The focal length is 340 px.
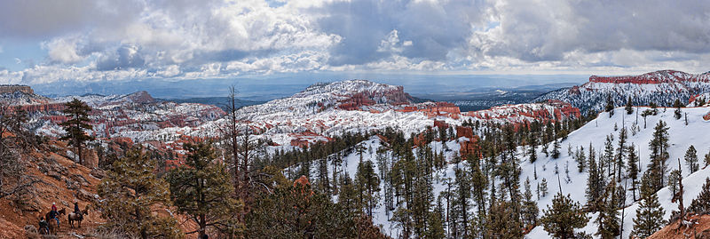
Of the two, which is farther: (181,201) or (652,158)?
(652,158)

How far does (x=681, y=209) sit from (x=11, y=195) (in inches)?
1318

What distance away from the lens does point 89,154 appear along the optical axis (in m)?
38.4

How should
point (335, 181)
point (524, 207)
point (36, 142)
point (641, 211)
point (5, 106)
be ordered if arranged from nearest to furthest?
point (5, 106), point (36, 142), point (641, 211), point (524, 207), point (335, 181)

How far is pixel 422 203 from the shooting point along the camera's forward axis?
50.2 m

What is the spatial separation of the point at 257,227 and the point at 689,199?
1992 inches

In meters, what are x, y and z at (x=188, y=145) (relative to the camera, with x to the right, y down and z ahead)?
(-8.64, 1.34, 17.52)

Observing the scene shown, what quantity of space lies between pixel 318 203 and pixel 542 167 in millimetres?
75148

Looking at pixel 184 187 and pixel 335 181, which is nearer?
pixel 184 187

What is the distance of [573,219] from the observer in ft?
103

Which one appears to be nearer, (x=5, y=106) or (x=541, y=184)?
(x=5, y=106)

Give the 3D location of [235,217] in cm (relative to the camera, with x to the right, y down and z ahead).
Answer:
(-692, 566, 1955)

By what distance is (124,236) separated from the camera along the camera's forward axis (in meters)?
15.7

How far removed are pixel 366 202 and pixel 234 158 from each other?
40.8 m

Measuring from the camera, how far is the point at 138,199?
16.3 metres

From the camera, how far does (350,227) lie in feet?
70.3

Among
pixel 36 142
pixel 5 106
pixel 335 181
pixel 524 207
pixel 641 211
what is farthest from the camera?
pixel 335 181

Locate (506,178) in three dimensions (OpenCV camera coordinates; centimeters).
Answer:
(3004, 1163, 6694)

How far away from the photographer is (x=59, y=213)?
16578 mm

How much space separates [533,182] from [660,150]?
25.1 metres

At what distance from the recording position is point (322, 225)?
19625mm

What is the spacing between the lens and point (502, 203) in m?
33.8

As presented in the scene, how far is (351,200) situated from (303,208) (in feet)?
58.8
